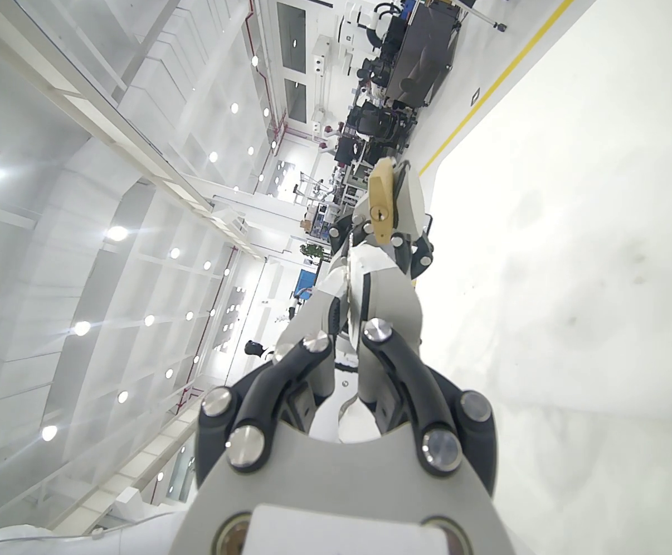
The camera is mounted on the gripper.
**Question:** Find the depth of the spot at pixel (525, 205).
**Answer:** 33.5 cm

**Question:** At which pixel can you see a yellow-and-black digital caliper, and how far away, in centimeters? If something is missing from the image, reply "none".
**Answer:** none

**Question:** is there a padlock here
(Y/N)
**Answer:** Y

